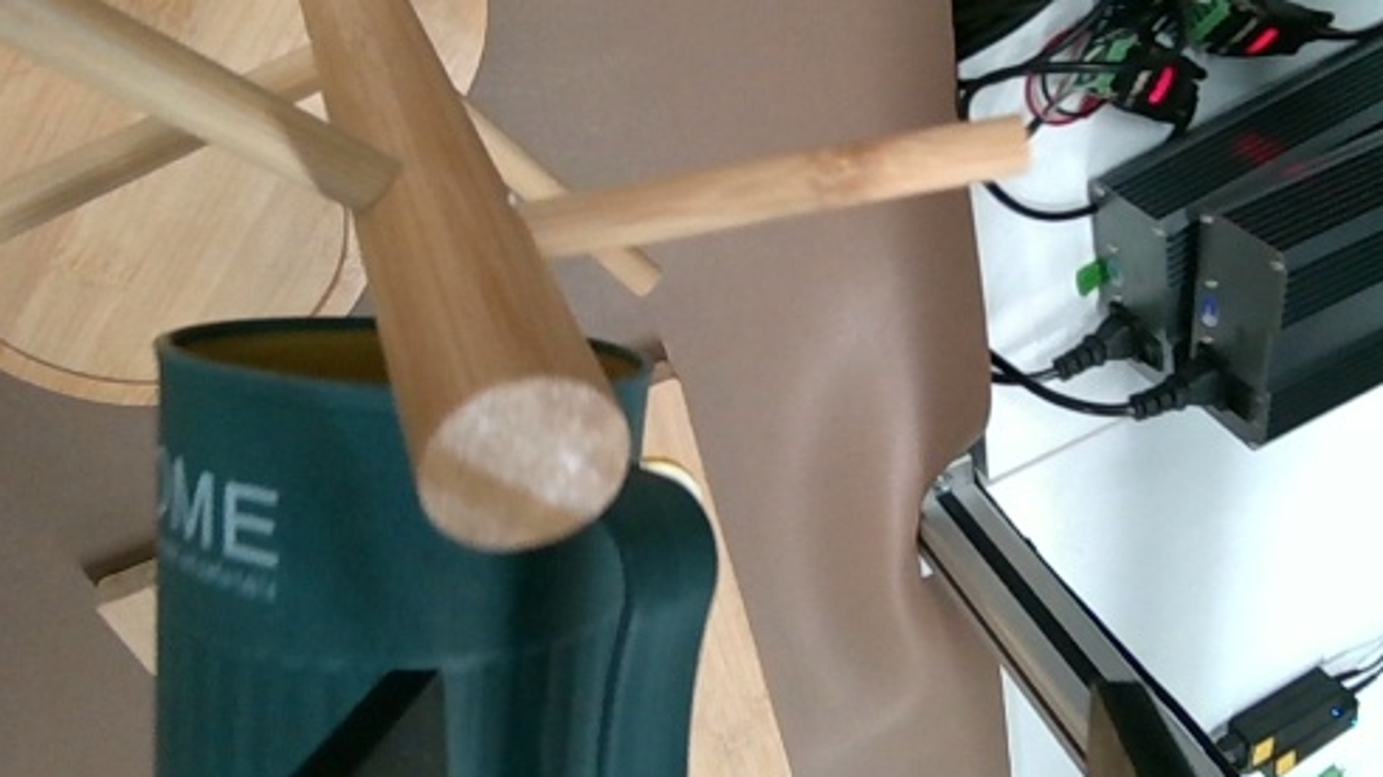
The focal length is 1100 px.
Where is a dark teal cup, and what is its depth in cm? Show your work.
Location: (311, 581)
Edge pixels: (159, 650), (697, 650)
Span in pixels = 697 − 159 = 538 px
True span ≈ 7.7 cm
Depth = focal length × true span ÷ span in pixels = 1100 × 7.7 ÷ 538 = 15.7 cm
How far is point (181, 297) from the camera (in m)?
0.373
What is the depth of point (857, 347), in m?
0.526
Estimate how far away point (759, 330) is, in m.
0.498
